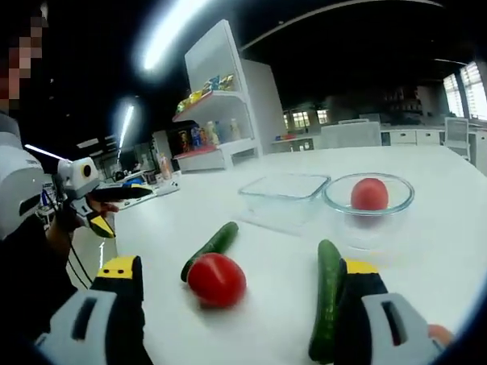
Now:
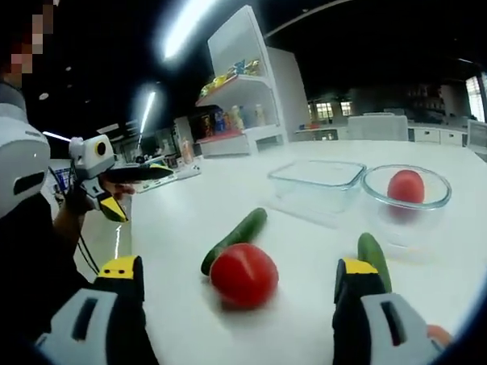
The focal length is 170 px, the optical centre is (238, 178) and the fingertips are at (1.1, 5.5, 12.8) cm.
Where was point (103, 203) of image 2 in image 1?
[93, 221]
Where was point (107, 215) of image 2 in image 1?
[96, 232]
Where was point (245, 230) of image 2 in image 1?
[218, 241]
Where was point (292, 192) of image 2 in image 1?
[261, 206]
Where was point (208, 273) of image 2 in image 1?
[186, 280]
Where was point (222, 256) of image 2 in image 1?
[197, 264]
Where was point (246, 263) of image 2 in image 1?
[216, 269]
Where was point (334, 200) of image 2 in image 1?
[299, 211]
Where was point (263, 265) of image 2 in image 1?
[231, 271]
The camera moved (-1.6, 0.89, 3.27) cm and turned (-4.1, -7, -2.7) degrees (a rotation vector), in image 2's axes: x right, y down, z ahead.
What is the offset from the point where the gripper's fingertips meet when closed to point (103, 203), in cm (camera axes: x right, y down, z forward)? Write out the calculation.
In image 1: (93, 221)
Lens distortion: too large to triangulate
Depth ≈ 18.1 cm
Right of the camera ≈ -19.0 cm
Down from the camera ≈ 3.6 cm
Offset = (right, down, depth) - fingertips = (-19.0, 3.6, 18.1) - (1.1, 5.5, 12.8) = (-20.1, -1.9, 5.3) cm
Between the fingers? no
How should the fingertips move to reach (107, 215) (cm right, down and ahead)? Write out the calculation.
In image 1: (96, 232)
Lens distortion: too large to triangulate
Depth ≈ 18.3 cm
Right of the camera ≈ -18.5 cm
Down from the camera ≈ 5.3 cm
Offset = (right, down, depth) - fingertips = (-18.5, 5.3, 18.3) - (1.1, 5.5, 12.8) = (-19.6, -0.2, 5.5) cm
Between the fingers? no
